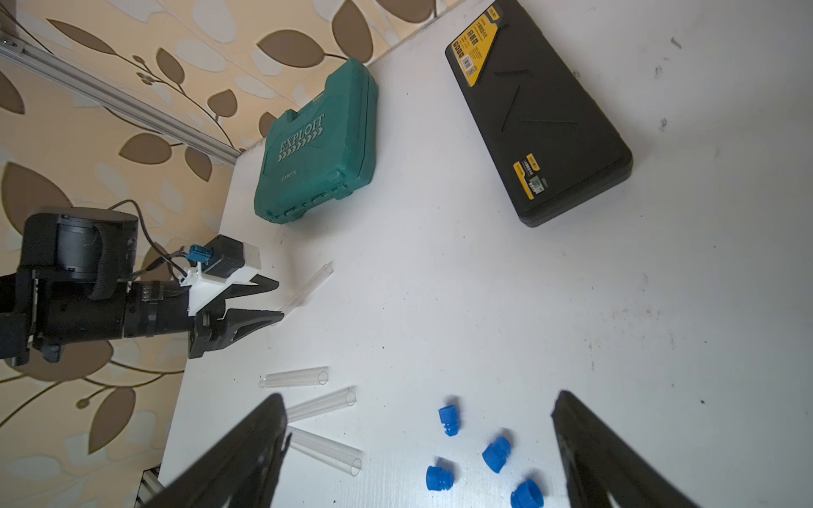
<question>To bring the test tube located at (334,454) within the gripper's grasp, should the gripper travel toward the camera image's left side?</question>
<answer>yes</answer>
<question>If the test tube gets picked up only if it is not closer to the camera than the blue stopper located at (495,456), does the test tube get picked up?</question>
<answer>yes</answer>
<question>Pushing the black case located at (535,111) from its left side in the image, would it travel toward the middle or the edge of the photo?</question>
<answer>the edge</answer>
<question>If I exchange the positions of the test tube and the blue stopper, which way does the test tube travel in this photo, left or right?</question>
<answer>right</answer>
